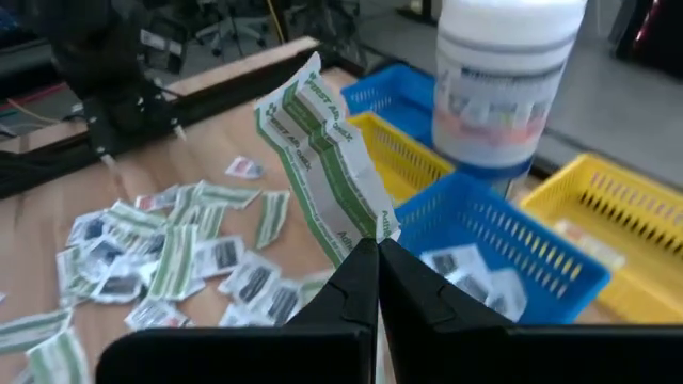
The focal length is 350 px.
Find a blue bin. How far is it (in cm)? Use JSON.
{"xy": [456, 214], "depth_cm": 36.0}
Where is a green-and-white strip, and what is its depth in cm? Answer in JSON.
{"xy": [174, 272], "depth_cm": 34.8}
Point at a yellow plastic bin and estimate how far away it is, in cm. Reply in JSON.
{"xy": [624, 209], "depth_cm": 33.1}
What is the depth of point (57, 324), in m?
0.321
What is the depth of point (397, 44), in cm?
286.4
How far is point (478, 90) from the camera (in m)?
0.280
